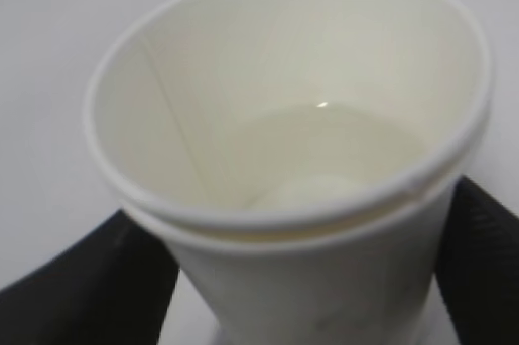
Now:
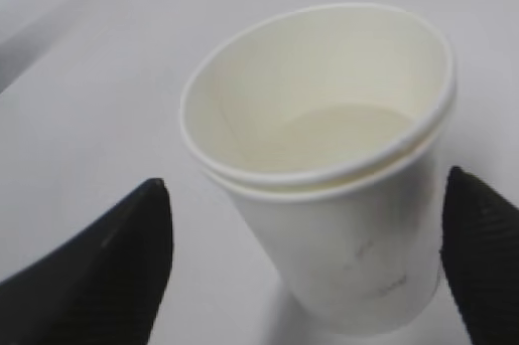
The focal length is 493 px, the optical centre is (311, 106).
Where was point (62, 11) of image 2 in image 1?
out of view
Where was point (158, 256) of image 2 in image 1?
on the gripper
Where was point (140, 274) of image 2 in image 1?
on the gripper
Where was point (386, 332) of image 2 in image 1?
out of view
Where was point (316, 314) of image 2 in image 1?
out of view
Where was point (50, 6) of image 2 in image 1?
out of view
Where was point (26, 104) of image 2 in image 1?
out of view
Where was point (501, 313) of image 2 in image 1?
on the gripper
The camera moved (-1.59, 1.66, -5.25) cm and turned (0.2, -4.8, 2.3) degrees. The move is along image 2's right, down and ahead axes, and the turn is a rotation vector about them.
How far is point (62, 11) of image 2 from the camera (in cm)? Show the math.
Same point in image 1: out of view, so can't triangulate
Estimated depth ≈ 45.4 cm
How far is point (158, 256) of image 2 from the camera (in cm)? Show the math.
Same point in image 1: it moves with the camera, so can't triangulate
Estimated depth ≈ 10.5 cm
